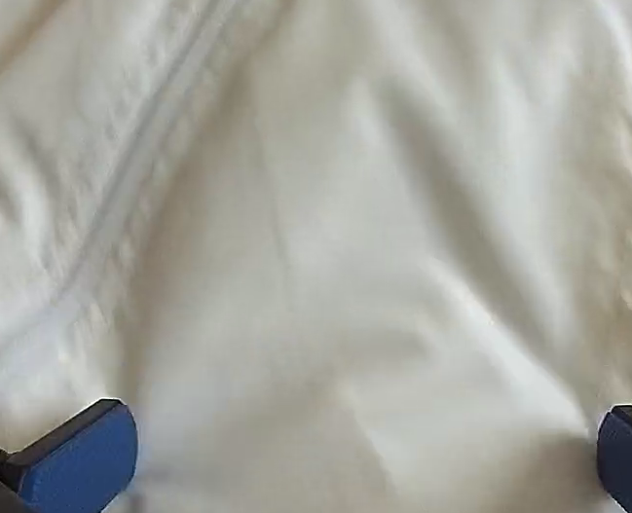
### Need depth of the surface at (397, 67) from the camera. Round it.
17 centimetres

### From the camera, how far is the surface at (401, 107)? Round it.
16 centimetres

### quick check: the surface at (597, 218) or the surface at (563, 489) closer to cam?
the surface at (563, 489)

### Estimate the camera's range to the surface at (98, 374). Round it.
14 centimetres

### Range to the surface at (568, 194)? Round it.
16 centimetres

### From where this photo was taken, how far away is the surface at (118, 348)? Round it.
14 centimetres

### Estimate the distance that separates the surface at (563, 489) and the surface at (118, 348). Round it.
9 centimetres

